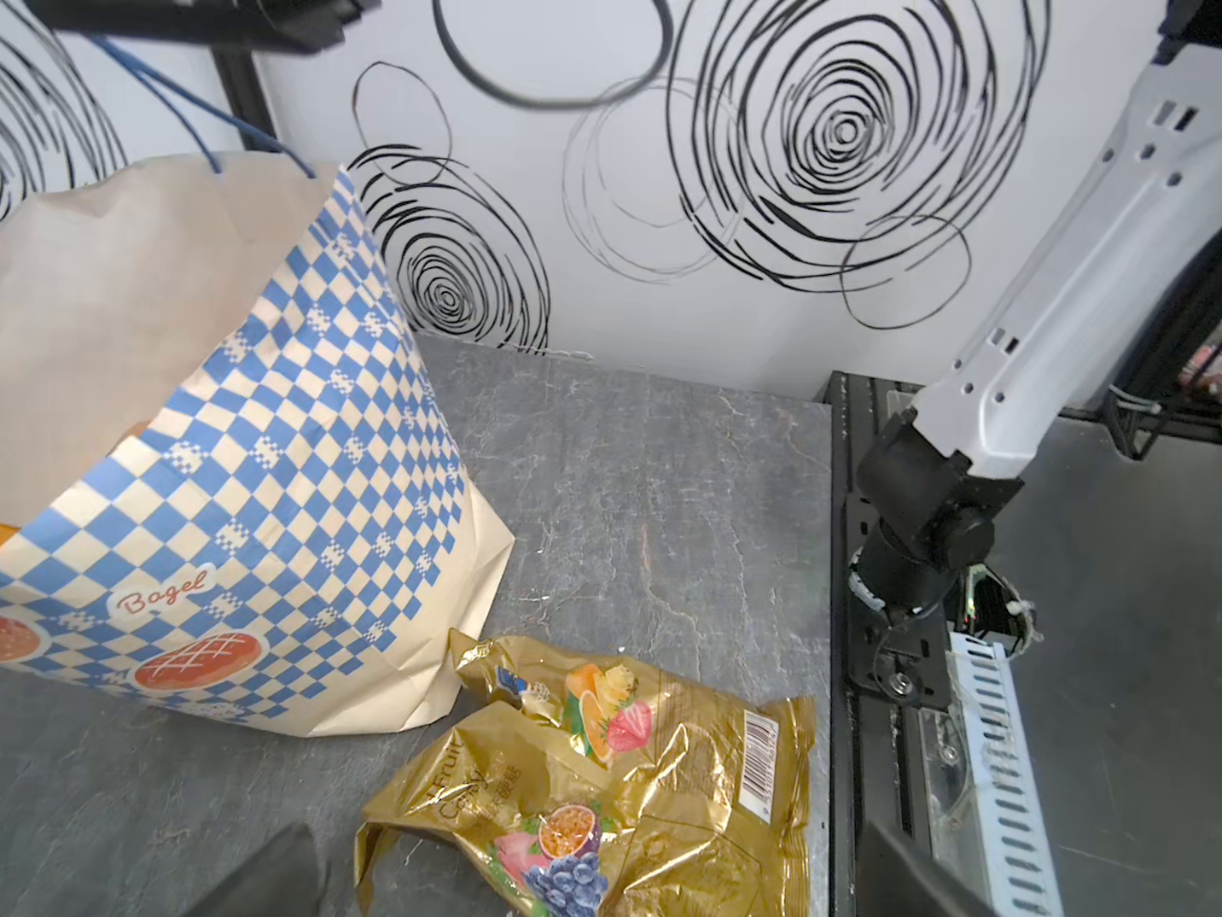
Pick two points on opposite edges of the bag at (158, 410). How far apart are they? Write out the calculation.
Actual span ~ 30.0 cm
Edges: (99, 689), (211, 169)
Apparent span = sqrt((211 - 99)**2 + (689 - 169)**2) = 532 px
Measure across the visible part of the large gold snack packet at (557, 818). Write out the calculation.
Actual span ~ 23.6 cm
Edges: (393, 781), (806, 876)
Apparent span = sqrt((806 - 393)**2 + (876 - 781)**2) = 424 px
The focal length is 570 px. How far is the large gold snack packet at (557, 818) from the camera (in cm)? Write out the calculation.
Depth = focal length * actual span / apparent span = 570 * 23.6 / 424 = 31.7 cm
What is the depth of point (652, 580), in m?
0.49
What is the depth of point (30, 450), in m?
0.36
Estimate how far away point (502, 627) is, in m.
0.46
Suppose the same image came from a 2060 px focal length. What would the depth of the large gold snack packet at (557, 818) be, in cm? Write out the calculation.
Depth = focal length * actual span / apparent span = 2060 * 23.6 / 424 = 114.7 cm
